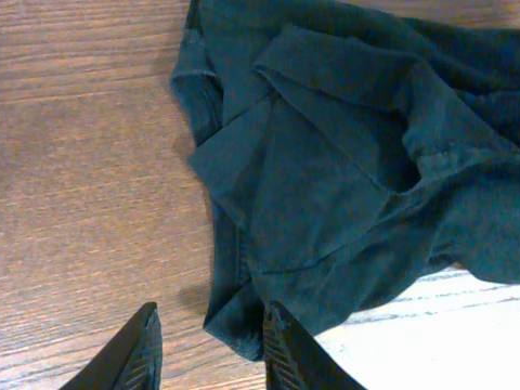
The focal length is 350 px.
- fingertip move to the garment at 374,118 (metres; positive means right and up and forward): 0.093, 0.023, 0.134
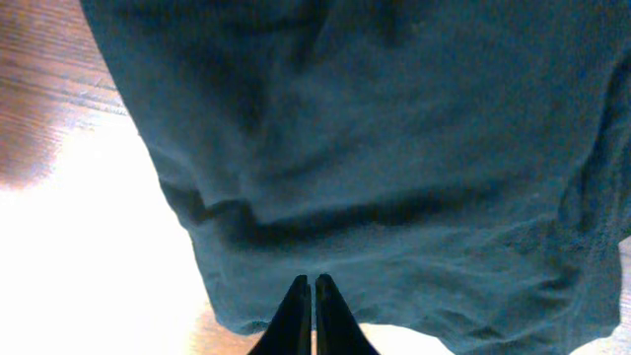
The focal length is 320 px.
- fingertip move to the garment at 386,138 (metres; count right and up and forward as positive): 0.031, 0.026, 0.062
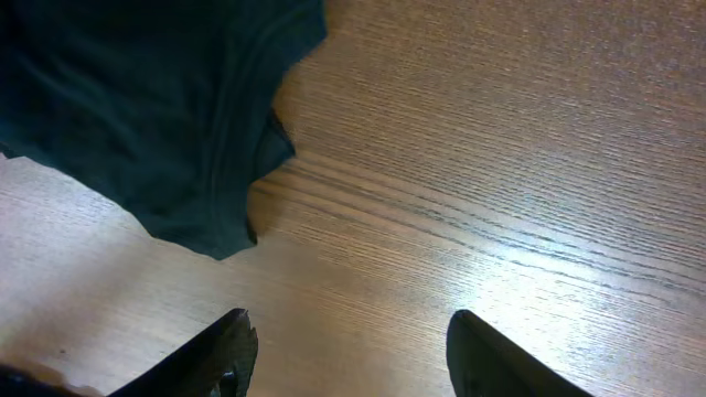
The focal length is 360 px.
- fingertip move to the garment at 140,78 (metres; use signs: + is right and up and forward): -0.129, 0.047, 0.154
